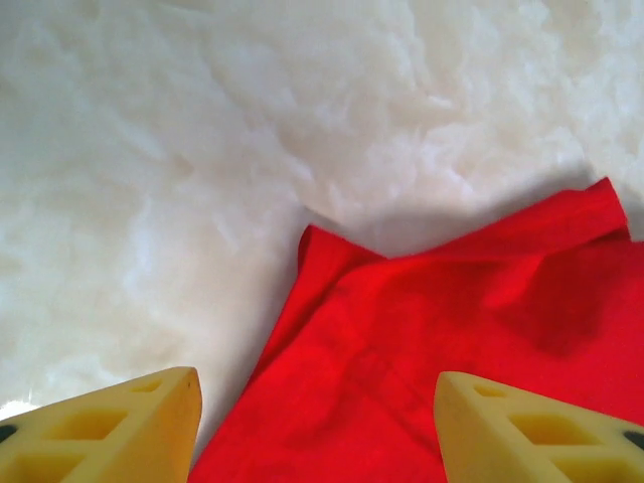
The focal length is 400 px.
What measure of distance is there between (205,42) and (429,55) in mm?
113

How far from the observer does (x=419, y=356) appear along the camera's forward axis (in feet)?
0.630

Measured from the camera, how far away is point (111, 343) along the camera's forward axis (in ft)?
0.541

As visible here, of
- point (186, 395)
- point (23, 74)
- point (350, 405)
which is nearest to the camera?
point (186, 395)

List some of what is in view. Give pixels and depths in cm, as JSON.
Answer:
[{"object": "table", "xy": [181, 151], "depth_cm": 17.1}]

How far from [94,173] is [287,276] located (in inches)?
3.65

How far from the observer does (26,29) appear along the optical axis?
152 mm

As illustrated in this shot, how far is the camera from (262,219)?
0.182 meters

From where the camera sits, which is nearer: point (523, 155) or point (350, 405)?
point (350, 405)

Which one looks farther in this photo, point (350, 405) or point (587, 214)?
point (587, 214)

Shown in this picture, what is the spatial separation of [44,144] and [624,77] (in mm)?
324

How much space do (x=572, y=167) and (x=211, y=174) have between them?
0.694ft

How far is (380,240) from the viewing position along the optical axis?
20.1 cm

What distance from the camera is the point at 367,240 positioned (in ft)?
0.651

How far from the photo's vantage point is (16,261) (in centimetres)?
15.4

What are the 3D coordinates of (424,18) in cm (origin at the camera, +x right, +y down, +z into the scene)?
(5.7, -11.8, 20.4)

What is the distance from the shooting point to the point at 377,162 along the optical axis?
7.82 inches

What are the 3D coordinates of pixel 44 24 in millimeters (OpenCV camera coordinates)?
(-106, -86, 154)
